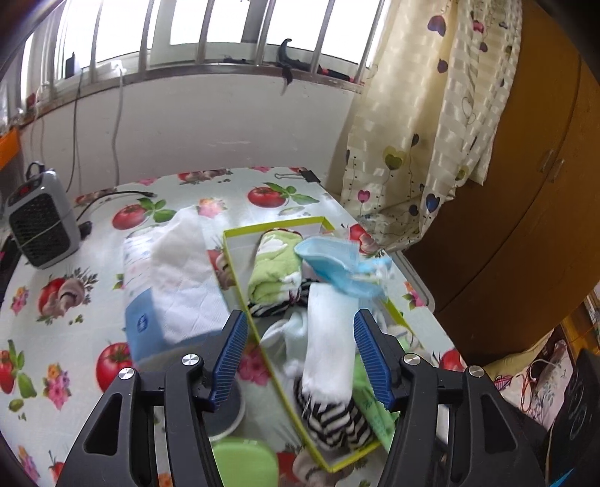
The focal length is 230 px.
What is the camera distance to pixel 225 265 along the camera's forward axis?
27.6 cm

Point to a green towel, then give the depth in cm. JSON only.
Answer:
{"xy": [270, 266], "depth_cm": 21.2}

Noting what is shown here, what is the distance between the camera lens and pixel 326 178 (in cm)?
70.7

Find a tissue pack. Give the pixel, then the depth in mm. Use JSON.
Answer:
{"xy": [176, 285], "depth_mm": 173}

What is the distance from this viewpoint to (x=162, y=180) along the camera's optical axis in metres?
0.37

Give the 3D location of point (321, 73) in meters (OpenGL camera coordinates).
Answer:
(0.058, 0.470, -0.464)

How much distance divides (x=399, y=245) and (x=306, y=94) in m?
0.48

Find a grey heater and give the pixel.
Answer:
[41, 221]

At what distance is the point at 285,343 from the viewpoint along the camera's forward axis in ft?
0.58

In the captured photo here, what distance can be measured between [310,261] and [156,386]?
0.567ft

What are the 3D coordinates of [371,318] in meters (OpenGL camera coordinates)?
(0.034, -0.030, -0.104)

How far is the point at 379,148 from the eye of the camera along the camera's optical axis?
0.56 m

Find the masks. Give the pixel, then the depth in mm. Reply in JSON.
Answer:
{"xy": [338, 266], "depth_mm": 189}

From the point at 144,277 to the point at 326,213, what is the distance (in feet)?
1.02

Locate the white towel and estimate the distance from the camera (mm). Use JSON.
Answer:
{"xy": [326, 337], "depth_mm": 168}

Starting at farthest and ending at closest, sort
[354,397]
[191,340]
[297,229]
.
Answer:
[297,229]
[354,397]
[191,340]

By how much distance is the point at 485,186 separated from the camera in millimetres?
630

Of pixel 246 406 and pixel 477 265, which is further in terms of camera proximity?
pixel 477 265

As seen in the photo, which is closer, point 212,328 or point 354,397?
point 212,328

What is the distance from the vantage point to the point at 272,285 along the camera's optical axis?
0.672 feet

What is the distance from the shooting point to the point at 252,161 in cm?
57.5

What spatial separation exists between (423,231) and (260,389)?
1.740 feet
